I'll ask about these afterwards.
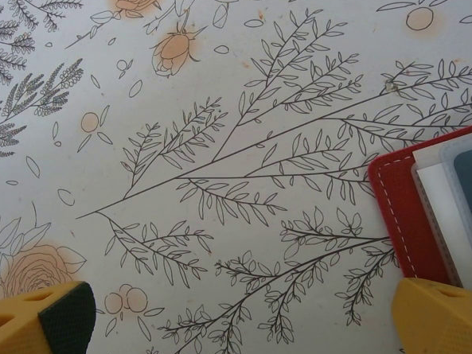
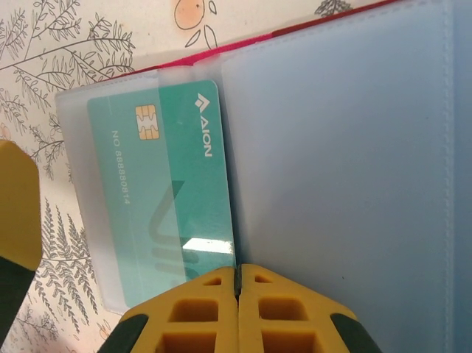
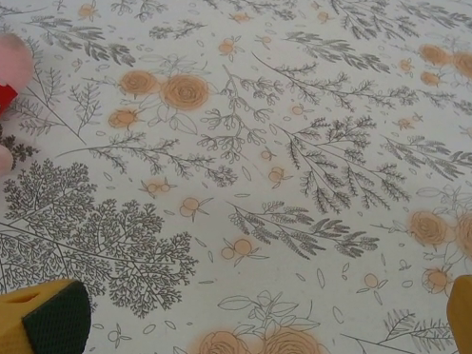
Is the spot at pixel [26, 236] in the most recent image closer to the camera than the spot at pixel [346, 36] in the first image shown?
No
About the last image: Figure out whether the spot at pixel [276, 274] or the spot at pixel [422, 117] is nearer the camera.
The spot at pixel [276, 274]
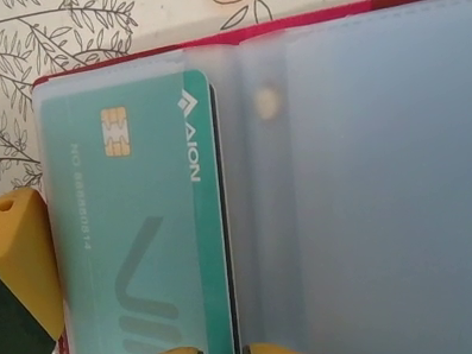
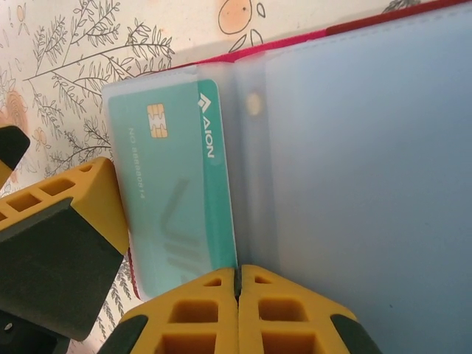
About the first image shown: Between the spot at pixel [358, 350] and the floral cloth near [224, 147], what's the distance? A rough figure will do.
About 80 millimeters
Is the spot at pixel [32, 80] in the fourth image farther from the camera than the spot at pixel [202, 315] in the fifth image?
Yes
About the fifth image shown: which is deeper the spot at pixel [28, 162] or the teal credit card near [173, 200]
The spot at pixel [28, 162]
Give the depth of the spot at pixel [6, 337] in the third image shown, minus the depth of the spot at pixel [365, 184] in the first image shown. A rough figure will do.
-31 millimeters
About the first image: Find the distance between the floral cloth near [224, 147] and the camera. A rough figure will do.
About 118 millimeters
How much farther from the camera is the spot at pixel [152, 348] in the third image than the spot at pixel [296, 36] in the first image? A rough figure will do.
111 millimeters
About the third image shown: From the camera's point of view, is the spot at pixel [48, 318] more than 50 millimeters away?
Yes
